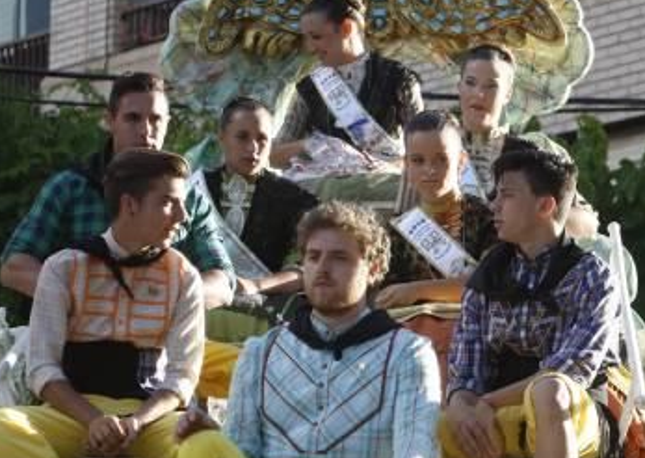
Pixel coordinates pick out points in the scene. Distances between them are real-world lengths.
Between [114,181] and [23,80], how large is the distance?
18326 mm

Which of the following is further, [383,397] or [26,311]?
[26,311]

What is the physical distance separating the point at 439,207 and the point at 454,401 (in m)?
1.30

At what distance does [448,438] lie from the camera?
11429mm

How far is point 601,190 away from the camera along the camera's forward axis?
21.0 m

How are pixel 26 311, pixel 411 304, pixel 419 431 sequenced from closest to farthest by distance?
1. pixel 419 431
2. pixel 411 304
3. pixel 26 311

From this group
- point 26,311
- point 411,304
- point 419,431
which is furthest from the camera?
point 26,311

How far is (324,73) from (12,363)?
2.12 m

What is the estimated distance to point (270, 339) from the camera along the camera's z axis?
36.2 feet

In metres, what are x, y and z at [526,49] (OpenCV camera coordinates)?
(0.82, -0.72, 14.22)

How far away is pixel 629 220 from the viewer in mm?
21172

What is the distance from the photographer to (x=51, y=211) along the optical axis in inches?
495

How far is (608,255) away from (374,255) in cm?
195

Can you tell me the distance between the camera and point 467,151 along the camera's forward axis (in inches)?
514

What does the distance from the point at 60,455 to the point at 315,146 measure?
8.10 feet

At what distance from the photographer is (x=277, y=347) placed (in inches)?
432

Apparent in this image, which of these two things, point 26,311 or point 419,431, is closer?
point 419,431

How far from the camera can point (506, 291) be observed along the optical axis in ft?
38.1

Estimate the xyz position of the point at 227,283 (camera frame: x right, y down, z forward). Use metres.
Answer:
(-0.33, 0.19, 12.29)

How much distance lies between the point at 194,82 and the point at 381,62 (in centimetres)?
95

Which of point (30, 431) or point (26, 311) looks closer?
point (30, 431)

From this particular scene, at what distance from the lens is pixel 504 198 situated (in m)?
11.5

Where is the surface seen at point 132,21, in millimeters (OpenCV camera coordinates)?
(-1618, -1769, 30184)
